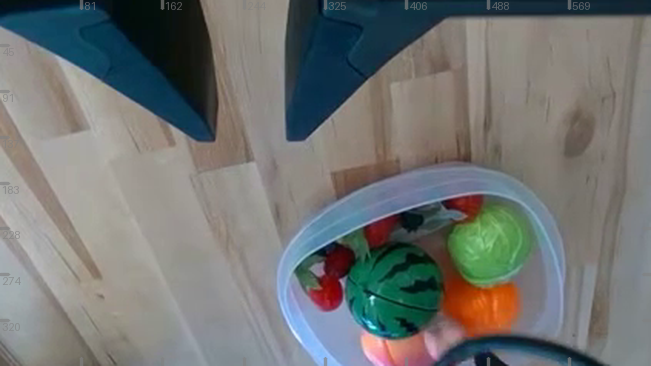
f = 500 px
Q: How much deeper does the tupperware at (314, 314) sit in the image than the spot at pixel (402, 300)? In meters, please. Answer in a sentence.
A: Taking the spot at pixel (402, 300) as the reference, the tupperware at (314, 314) is farther away by 0.051 m.
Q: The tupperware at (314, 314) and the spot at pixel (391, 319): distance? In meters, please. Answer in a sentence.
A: The real-world distance between the tupperware at (314, 314) and the spot at pixel (391, 319) is approximately 0.068 m.
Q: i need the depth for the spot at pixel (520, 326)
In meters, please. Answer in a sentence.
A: The z-distance from the camera to the spot at pixel (520, 326) is 0.343 m.
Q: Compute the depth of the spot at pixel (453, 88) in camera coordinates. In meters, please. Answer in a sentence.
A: The spot at pixel (453, 88) sits 0.295 m from the camera.
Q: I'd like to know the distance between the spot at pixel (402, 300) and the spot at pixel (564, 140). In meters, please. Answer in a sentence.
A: The vector from the spot at pixel (402, 300) to the spot at pixel (564, 140) has a length of 0.141 m.
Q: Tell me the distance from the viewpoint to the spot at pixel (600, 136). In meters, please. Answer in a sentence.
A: Measured from the camera, the spot at pixel (600, 136) is 0.317 m away.
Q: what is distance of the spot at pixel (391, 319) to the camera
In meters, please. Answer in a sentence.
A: The range from the camera to the spot at pixel (391, 319) is 0.290 m.
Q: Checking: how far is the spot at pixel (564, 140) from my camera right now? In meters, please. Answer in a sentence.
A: The distance from the camera to the spot at pixel (564, 140) is 0.318 m.
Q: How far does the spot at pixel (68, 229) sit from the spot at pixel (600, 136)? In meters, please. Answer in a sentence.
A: As the crow flies, the spot at pixel (600, 136) to the spot at pixel (68, 229) is 0.351 m.
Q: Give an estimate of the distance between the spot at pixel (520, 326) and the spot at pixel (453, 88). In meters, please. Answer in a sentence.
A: Measured in 3D, the distance from the spot at pixel (520, 326) to the spot at pixel (453, 88) is 0.170 m.
